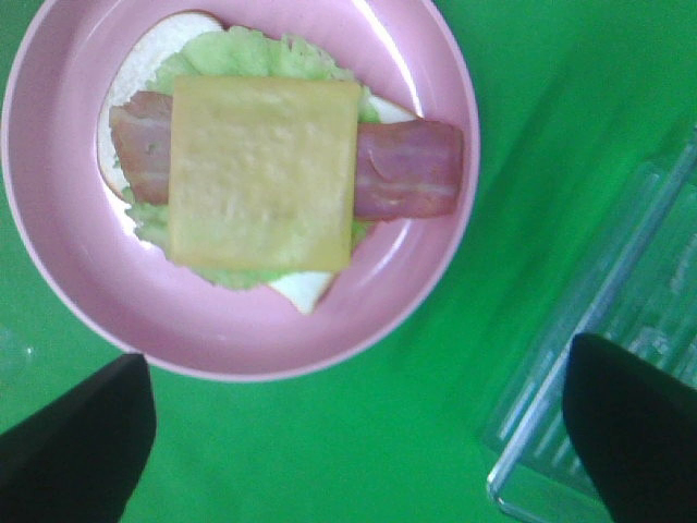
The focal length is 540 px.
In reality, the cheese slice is 7.9 cm wide.
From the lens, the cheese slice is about 23.8 cm away.
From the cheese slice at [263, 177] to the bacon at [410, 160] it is 6.6 cm.
